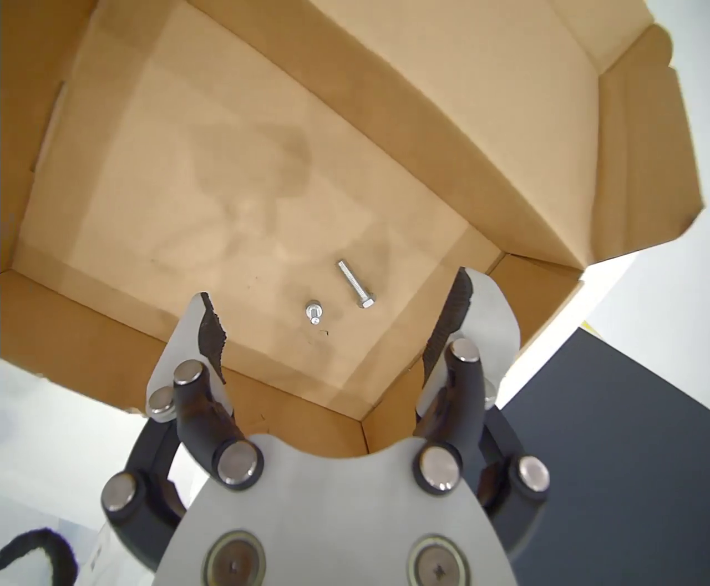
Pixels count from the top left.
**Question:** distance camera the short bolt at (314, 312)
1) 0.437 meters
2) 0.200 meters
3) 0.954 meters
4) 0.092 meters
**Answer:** 2) 0.200 meters

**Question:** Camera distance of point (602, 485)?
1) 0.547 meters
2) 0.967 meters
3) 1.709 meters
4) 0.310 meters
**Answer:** 1) 0.547 meters

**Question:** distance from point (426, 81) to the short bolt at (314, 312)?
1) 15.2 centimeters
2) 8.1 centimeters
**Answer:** 1) 15.2 centimeters

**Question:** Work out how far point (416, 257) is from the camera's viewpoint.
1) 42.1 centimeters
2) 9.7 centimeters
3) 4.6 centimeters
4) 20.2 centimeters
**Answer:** 4) 20.2 centimeters

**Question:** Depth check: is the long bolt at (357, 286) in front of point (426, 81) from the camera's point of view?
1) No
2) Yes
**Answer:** 1) No

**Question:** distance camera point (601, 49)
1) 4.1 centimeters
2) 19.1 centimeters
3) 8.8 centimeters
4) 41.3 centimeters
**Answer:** 2) 19.1 centimeters

